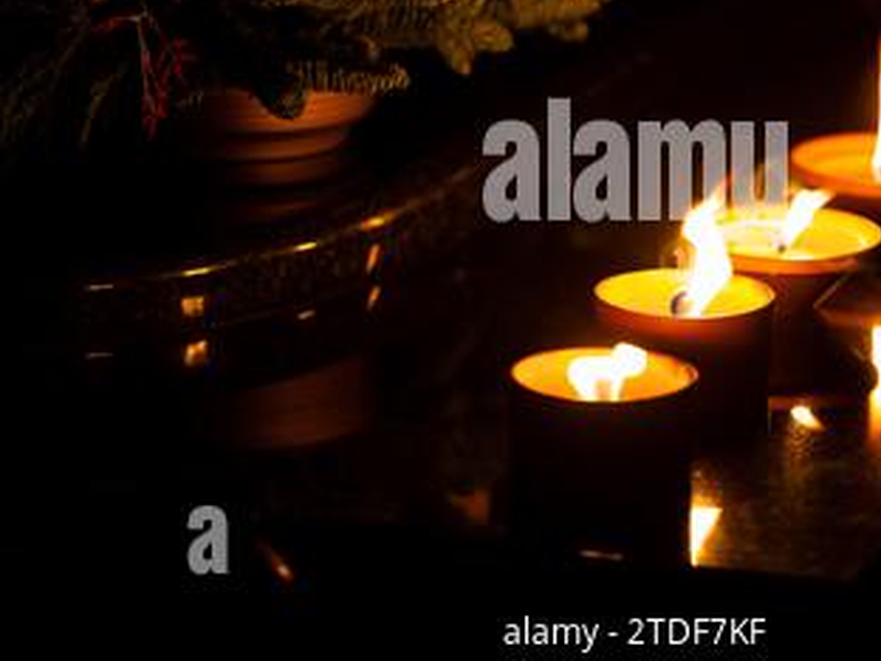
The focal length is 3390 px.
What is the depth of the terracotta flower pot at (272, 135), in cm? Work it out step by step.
Edge pixels: (195, 112), (364, 116)
Physical span ≈ 8.1 cm
Apparent span = √((364 - 195)² + (116 - 112)²) = 169 px
Distance from the camera = focal length · physical span / apparent span = 3390 · 8.1 / 169 = 162.5 cm
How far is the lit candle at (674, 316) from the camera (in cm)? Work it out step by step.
Edge pixels: (622, 272), (749, 432)
Physical span ≈ 8.8 cm
Apparent span = √((749 - 622)² + (432 - 272)²) = 204 px
Distance from the camera = focal length · physical span / apparent span = 3390 · 8.8 / 204 = 146.2 cm
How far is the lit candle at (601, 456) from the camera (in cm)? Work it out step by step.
Edge pixels: (605, 347), (605, 552)
Physical span ≈ 8.2 cm
Apparent span = 552 - 347 = 205 px
Distance from the camera = focal length · physical span / apparent span = 3390 · 8.2 / 205 = 135.6 cm
